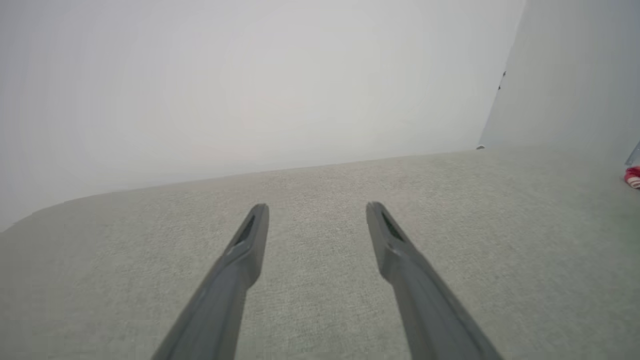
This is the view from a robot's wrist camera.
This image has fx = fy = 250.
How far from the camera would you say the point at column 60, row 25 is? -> Roughly 37.3 centimeters from the viewpoint.
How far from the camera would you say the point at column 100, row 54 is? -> Roughly 41.1 centimeters from the viewpoint.
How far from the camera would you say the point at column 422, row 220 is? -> Roughly 28.6 centimeters from the viewpoint.
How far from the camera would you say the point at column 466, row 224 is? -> Roughly 27.9 centimeters from the viewpoint.
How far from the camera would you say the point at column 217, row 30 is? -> Roughly 44.0 centimeters from the viewpoint.
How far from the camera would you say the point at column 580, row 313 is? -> Roughly 19.1 centimeters from the viewpoint.
